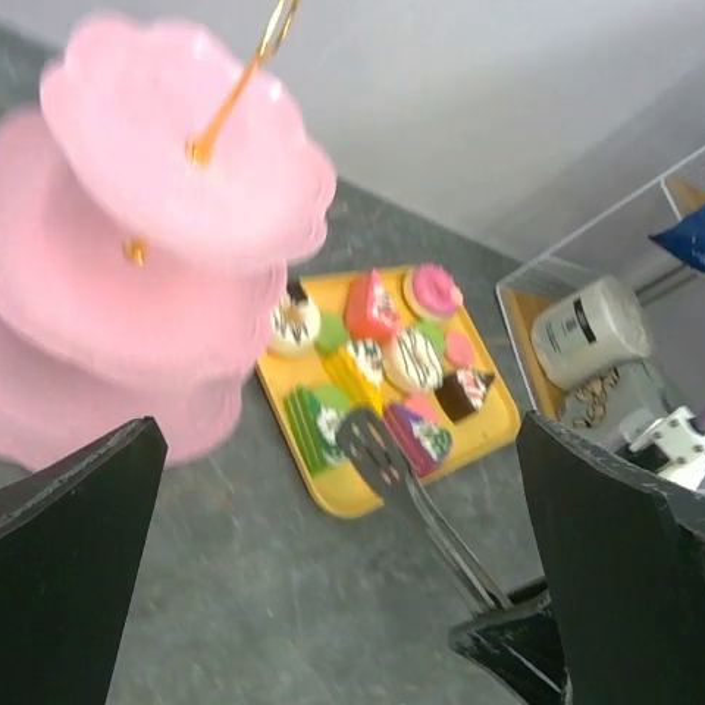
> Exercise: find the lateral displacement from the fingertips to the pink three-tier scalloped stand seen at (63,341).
left 15.2 cm
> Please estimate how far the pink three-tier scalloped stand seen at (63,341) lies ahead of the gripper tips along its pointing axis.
14.3 cm
